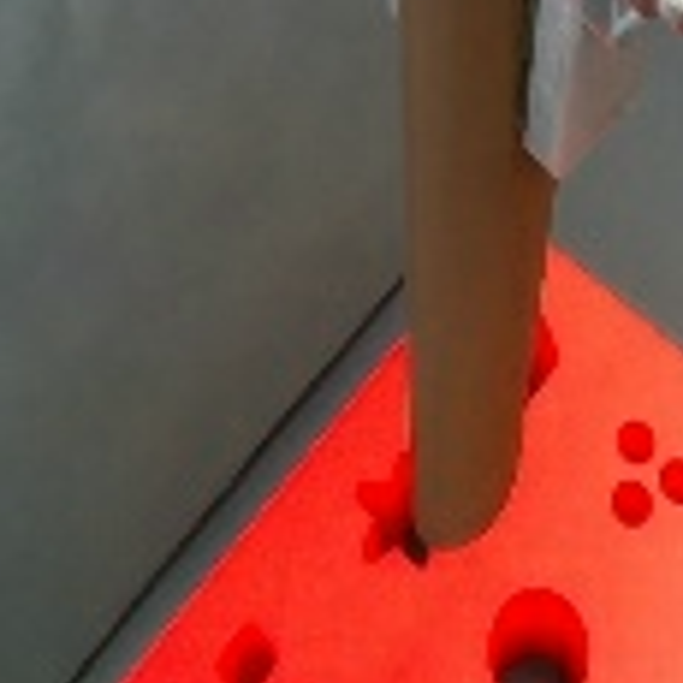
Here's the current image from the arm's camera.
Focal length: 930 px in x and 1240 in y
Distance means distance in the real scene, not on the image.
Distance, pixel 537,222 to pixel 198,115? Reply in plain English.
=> Pixel 198,115 lies at a distance from pixel 537,222 of about 28.4 centimeters.
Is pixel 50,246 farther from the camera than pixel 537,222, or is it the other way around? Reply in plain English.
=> Of pixel 50,246 and pixel 537,222, the one with the larger depth is pixel 50,246.
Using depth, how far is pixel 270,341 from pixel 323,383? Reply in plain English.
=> The vector from pixel 270,341 to pixel 323,383 has a length of 3.2 centimeters.
